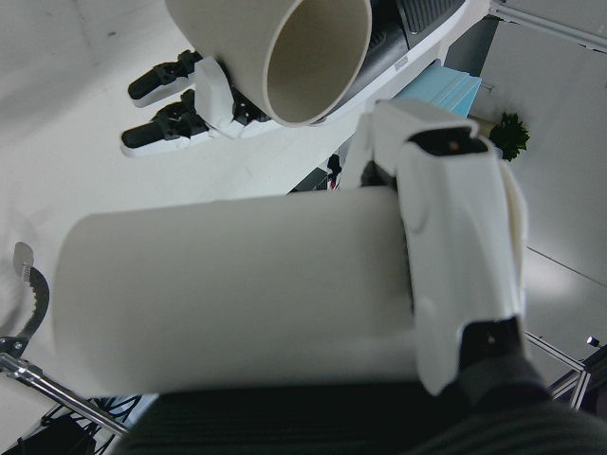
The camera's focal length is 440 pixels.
* **the spot at (285, 430) camera distance:** 0.090 meters
* **the spot at (381, 164) depth estimate:** 0.113 meters
* **nearer the camera, the spot at (223, 376) or the spot at (55, 146):** The spot at (223, 376)
* **3D distance between the spot at (55, 146) and the spot at (223, 376):** 0.353 meters
* **distance from camera to the spot at (479, 219):** 0.085 meters
* **the spot at (479, 219) to the spot at (285, 430) dist:** 0.057 meters
